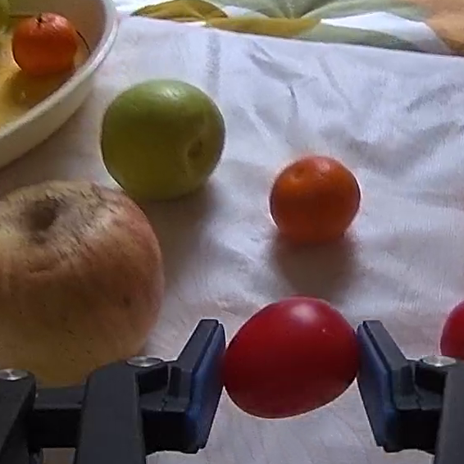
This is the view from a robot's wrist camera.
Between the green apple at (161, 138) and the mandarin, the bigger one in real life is the green apple.
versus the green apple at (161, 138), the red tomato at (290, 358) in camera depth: closer
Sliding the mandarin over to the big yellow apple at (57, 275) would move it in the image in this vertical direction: down.
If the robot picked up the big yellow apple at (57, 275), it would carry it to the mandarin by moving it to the right in the frame.
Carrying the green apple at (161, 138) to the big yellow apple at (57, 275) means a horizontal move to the left in the frame.
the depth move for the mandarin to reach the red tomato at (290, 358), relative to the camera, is closer
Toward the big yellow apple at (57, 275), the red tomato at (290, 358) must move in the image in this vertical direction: up.
